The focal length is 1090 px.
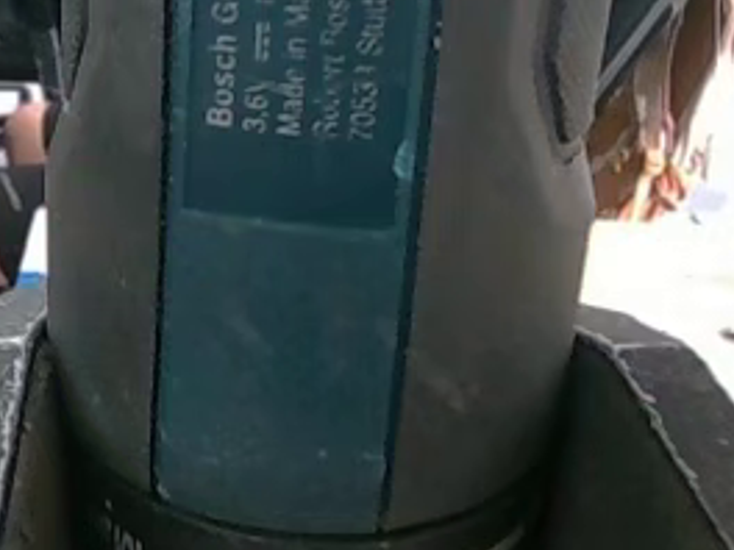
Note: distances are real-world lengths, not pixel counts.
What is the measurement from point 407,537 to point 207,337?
0.020 meters

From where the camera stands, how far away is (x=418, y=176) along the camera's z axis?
66 mm

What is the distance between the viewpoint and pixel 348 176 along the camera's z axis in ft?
0.217

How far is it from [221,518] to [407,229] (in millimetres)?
24

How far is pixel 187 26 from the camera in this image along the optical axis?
0.207 feet

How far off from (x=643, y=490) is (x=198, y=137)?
1.44 inches

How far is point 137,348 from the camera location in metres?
0.071

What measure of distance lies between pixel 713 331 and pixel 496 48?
626 mm

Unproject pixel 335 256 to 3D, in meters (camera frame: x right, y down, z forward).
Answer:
(-0.002, -0.001, 0.068)

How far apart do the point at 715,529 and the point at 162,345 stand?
0.114ft

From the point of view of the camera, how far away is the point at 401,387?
72mm

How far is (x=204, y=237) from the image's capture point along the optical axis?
0.067 metres

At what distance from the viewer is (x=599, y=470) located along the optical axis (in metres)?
0.081

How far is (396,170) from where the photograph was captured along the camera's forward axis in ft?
0.217

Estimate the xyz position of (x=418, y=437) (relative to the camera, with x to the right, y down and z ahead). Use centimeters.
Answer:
(0.3, 1.1, 7.4)

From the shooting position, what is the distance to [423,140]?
0.215 feet

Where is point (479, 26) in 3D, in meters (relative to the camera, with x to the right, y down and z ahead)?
(0.006, -0.014, 0.064)
